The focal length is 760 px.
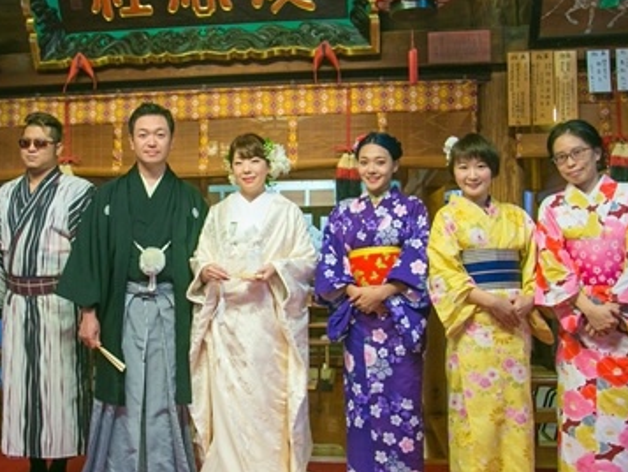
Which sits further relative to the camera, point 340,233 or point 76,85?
point 76,85

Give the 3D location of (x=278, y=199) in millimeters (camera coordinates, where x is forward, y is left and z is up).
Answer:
(4274, 212, 205)

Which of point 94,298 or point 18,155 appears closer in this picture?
point 94,298

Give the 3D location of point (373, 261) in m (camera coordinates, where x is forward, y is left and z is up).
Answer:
(4.11, -0.31, -0.13)

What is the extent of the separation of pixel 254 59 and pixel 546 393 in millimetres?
4482

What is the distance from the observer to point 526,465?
13.0ft

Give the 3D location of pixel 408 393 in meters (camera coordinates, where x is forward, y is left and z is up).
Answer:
(3.99, -0.48, -0.81)

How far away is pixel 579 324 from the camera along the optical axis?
393 cm

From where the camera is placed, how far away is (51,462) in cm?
452

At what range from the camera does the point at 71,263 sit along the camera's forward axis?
166 inches

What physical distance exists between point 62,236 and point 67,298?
0.44m

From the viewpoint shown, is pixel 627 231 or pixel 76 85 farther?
pixel 76 85

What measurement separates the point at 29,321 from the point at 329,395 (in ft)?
7.93

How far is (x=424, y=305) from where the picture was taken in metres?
4.07

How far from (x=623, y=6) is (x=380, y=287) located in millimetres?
2946

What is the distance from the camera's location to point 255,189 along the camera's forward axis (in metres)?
4.21

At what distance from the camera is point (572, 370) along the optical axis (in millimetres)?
3966

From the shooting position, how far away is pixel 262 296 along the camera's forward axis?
4101 millimetres

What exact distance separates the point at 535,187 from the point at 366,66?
2.95 meters

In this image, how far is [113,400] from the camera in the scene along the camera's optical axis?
4.14 m

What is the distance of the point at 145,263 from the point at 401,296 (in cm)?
141
